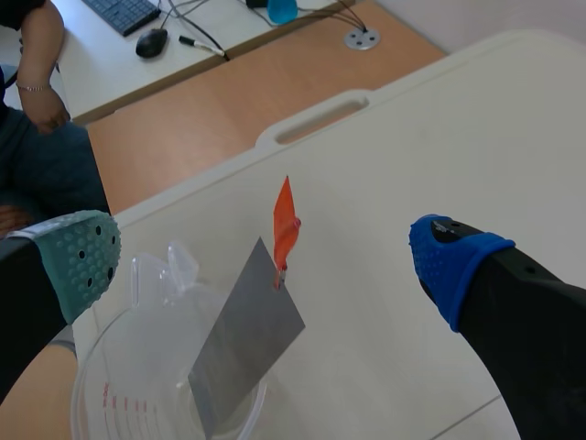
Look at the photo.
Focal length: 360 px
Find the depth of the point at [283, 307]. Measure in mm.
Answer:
140mm
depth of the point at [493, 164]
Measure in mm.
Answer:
301mm
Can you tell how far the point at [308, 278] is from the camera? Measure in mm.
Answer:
276mm
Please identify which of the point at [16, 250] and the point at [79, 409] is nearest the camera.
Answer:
the point at [16, 250]
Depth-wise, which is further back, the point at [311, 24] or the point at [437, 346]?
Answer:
the point at [311, 24]
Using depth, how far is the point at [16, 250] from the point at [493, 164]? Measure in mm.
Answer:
323mm
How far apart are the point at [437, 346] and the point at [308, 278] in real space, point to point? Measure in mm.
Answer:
102mm
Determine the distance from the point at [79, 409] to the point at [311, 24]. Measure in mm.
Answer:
813mm
